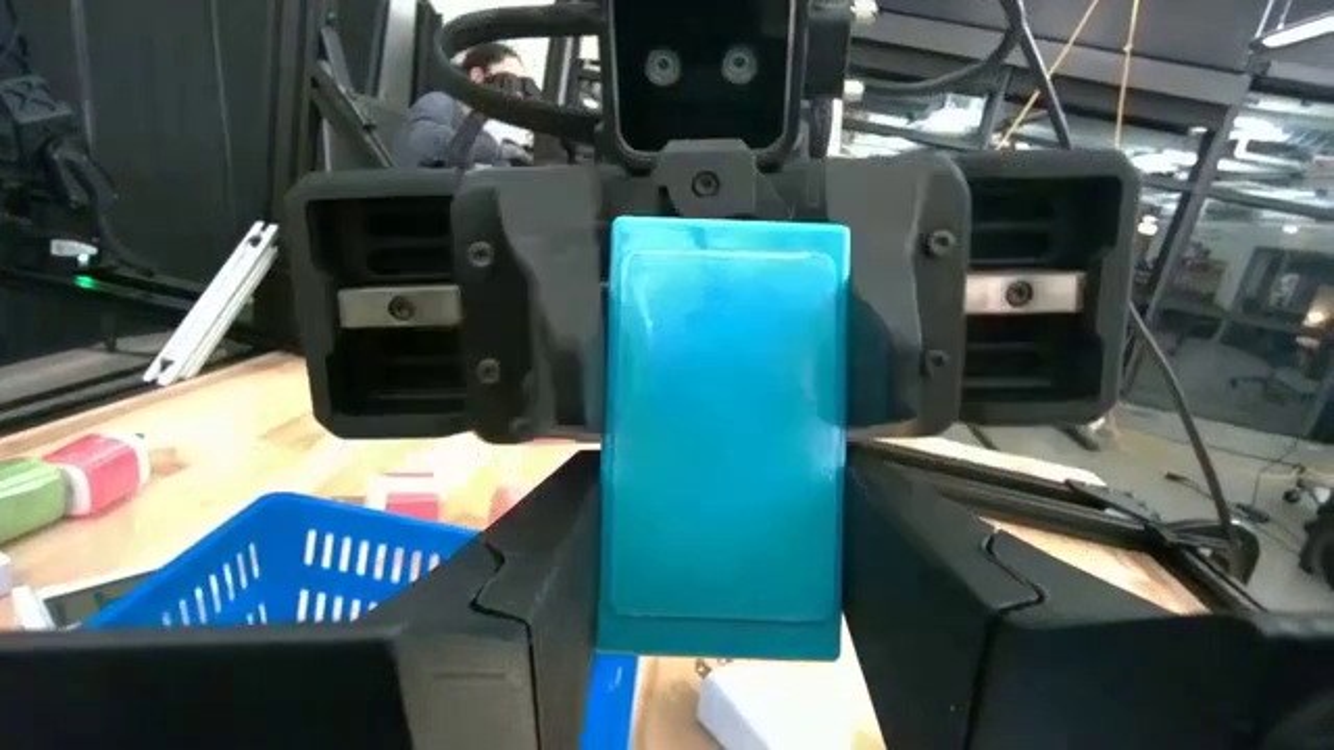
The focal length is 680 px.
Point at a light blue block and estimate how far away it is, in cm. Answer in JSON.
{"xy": [724, 442], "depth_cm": 9.4}
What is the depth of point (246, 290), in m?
0.525
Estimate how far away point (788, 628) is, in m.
0.092
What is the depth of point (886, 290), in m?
0.099
